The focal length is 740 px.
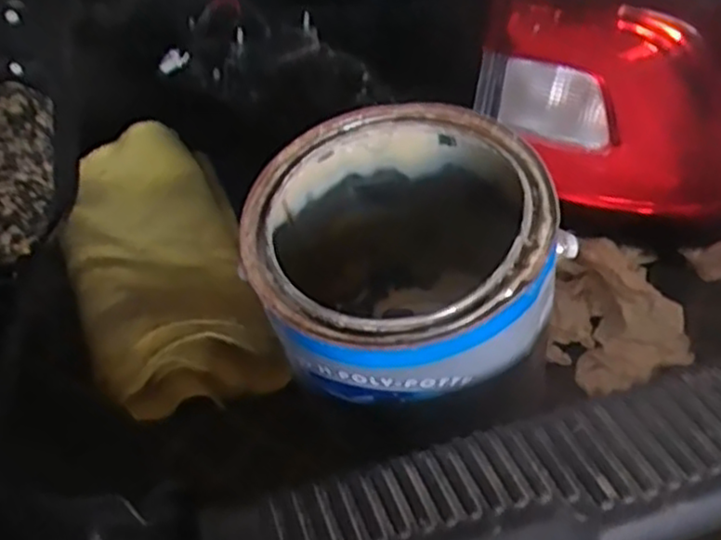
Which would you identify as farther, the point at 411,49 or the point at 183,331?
the point at 411,49

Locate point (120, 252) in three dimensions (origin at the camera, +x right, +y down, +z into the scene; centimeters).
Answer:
(-18.4, -1.3, 57.4)

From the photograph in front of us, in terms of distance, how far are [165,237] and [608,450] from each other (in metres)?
0.410

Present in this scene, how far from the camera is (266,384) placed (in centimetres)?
47.8

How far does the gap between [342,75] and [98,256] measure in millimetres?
256

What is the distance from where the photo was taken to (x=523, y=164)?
368 mm

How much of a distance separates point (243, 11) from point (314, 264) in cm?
29.3

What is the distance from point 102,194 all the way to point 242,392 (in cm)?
24.1

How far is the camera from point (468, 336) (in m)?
0.324

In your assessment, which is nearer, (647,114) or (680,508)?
(680,508)

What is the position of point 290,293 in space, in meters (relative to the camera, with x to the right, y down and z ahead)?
(-0.033, 0.011, 0.347)

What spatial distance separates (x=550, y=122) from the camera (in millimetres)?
562

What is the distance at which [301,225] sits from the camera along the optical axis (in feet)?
1.460

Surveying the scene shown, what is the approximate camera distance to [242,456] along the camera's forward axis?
0.474 metres

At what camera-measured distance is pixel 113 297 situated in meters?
0.494

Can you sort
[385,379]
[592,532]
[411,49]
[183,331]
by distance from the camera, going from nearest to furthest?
1. [592,532]
2. [385,379]
3. [183,331]
4. [411,49]

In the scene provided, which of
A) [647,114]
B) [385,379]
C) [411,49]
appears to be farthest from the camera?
[411,49]

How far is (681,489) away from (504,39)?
31.4cm

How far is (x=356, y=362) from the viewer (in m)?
0.336

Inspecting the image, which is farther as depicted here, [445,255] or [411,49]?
[411,49]

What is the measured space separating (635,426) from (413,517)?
101mm

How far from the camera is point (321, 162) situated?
1.410ft

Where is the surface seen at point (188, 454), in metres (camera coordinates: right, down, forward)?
(-0.106, 0.113, 0.457)
